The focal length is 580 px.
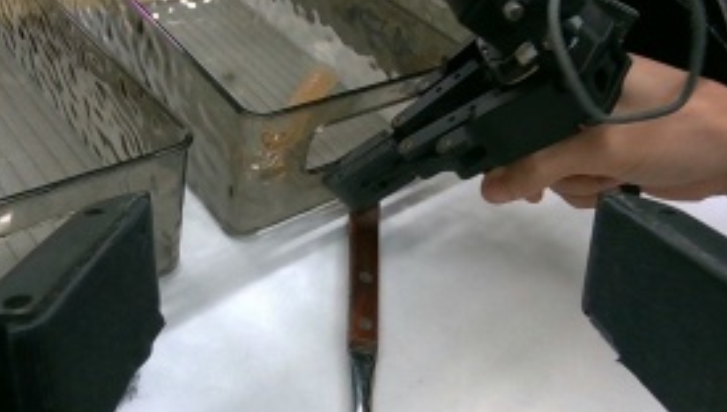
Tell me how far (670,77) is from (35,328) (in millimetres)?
251

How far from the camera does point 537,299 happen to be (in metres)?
0.304

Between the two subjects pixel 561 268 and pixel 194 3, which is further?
pixel 194 3

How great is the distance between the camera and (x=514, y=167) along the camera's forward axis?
252mm

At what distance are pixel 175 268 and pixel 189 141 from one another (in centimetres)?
7.6

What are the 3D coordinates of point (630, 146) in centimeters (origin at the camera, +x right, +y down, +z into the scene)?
(10.9, -2.5, 24.0)

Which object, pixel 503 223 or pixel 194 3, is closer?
pixel 503 223

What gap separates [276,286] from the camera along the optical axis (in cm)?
27.0

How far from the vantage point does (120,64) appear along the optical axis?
237mm

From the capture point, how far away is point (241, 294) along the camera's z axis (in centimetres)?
26.1

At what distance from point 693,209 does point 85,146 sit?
389 mm

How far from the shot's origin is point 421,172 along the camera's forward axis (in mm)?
261

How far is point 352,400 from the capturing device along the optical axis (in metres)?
0.237

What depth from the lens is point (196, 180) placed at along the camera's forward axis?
0.291 m

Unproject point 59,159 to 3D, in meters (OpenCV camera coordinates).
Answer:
(-0.160, -0.024, 0.290)

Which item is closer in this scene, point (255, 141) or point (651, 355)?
point (651, 355)

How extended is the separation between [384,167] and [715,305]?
196mm

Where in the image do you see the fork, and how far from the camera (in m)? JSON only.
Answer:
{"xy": [363, 368], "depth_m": 0.243}
